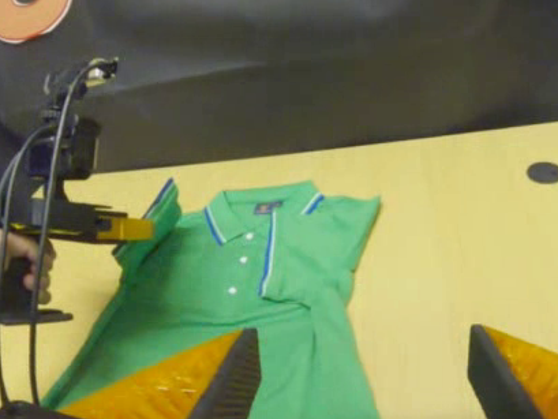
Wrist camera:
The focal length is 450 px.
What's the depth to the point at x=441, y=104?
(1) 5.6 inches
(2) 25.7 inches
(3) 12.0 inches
2

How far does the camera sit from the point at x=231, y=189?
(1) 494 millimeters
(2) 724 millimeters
2

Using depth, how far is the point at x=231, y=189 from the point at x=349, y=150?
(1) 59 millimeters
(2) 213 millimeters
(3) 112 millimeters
2

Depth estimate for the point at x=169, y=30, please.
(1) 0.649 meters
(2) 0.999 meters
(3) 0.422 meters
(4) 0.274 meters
1

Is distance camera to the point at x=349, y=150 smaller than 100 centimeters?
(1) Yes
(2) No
1

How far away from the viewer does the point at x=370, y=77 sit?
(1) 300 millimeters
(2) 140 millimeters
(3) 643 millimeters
3

